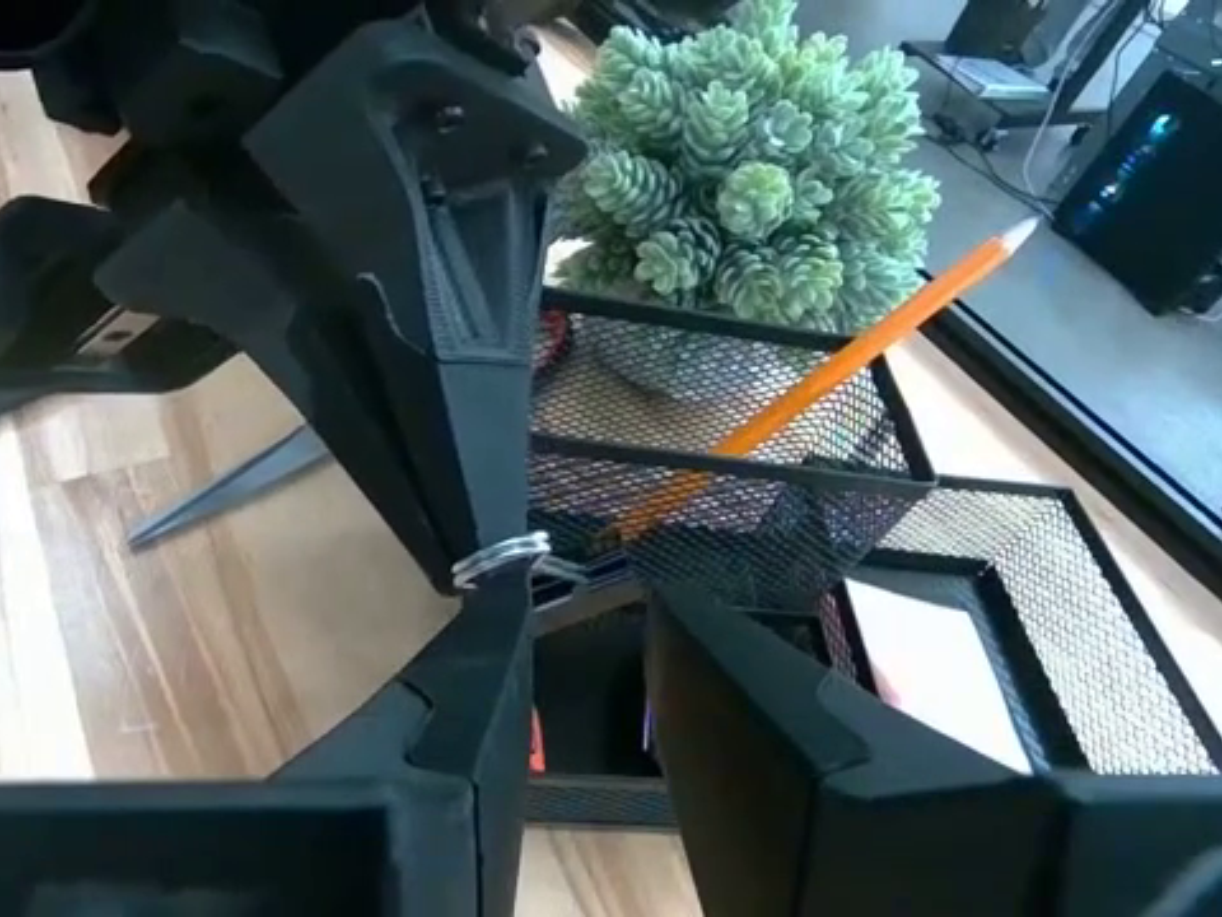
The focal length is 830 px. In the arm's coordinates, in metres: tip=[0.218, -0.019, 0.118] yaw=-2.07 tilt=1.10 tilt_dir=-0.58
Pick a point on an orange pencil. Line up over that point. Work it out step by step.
Orange pencil: pixel (887, 322)
Spot straight below the gripper: (474, 884)
Gap right in the picture ≈ 0.087 m
Gap up in the picture ≈ 0.106 m
Picture right, in the arm's axes = (cos(yaw), sin(yaw)) = (cos(-2.07), sin(-2.07)) = (-0.479, -0.878)
Picture up, in the arm's axes = (-sin(yaw), cos(yaw)) = (0.878, -0.479)
Move = gap right × picture right + gap up × picture up = 0.087 × (-0.479, -0.878) + 0.106 × (0.878, -0.479) = (0.051, -0.127) m
Goal = tip + move = (0.218, -0.019) + (0.051, -0.127) = (0.269, -0.146) m
Distance to move = √(0.051² + (-0.127)²) = 0.137 m
Lined up already (within 0.02 m)? 0.137 ≥ 0.02, so no
